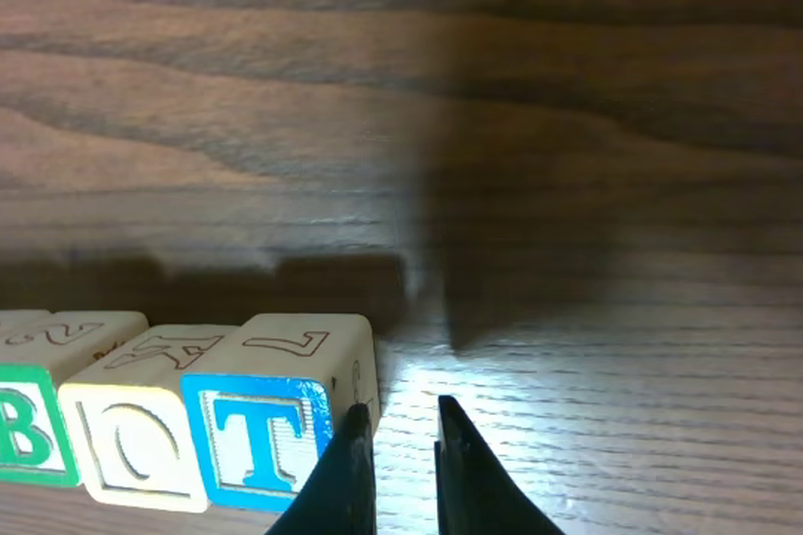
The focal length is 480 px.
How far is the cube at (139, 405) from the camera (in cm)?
10.5
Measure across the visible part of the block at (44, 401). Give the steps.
True size ≈ 4.0 cm
Opposite edges: (44, 318), (44, 483)
Size in pixels = 483 - 318 = 165 px
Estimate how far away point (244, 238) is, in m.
0.113
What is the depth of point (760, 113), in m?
0.084
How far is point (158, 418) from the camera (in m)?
0.096
